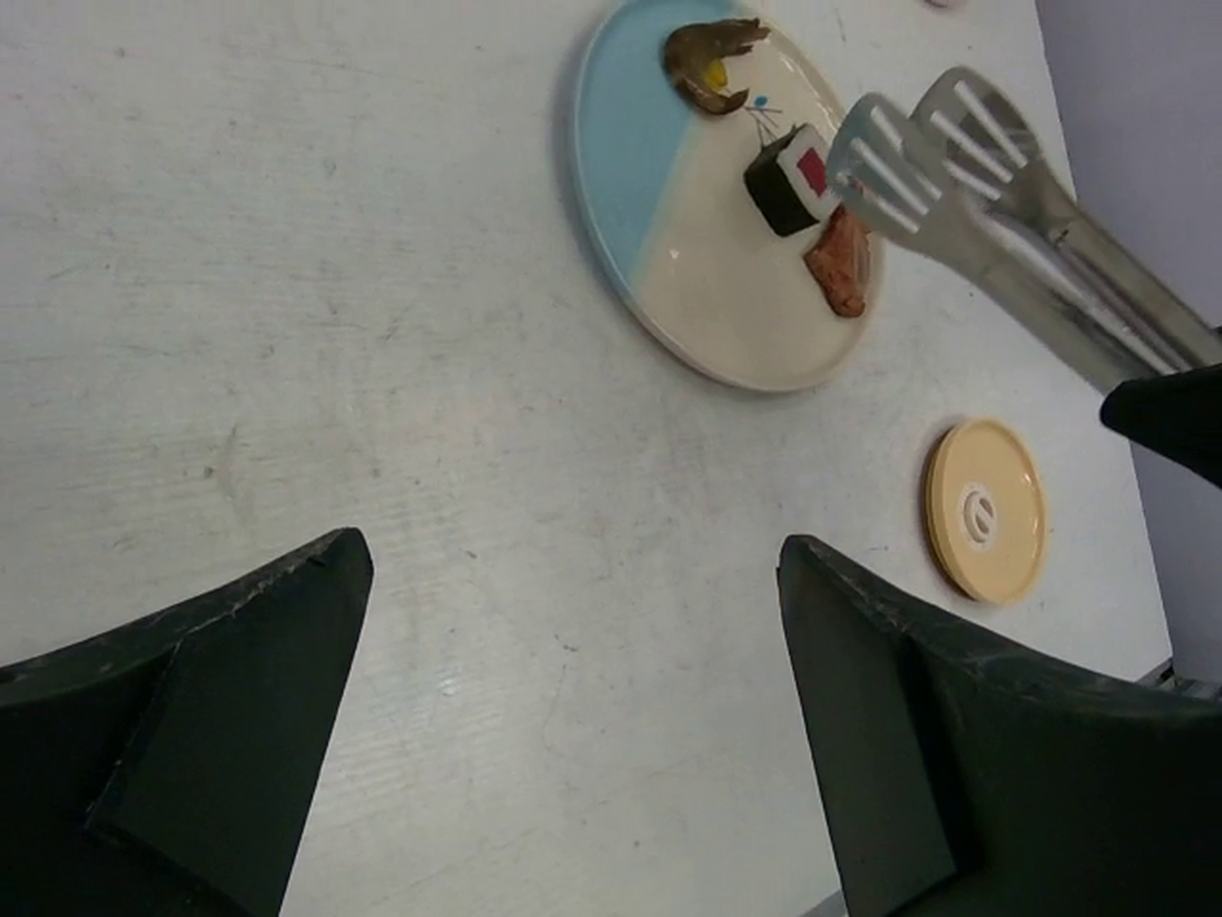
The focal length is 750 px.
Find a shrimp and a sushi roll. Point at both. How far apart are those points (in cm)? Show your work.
Shrimp: pixel (716, 46), depth ≈ 37.1 cm
Sushi roll: pixel (787, 178), depth ≈ 36.2 cm
Gap in the image plane ≈ 7.7 cm
Depth gap = 37.1 - 36.2 = 0.9 cm
Total distance = √(gap in the image plane² + depth gap²) = √(7.7² + 0.9²) = 7.8 cm
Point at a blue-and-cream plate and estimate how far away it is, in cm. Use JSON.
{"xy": [631, 172], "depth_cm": 34.1}
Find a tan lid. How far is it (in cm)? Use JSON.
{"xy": [986, 512], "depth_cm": 45.6}
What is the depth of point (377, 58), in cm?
28.8
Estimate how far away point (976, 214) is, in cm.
26.3
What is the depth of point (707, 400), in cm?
35.9
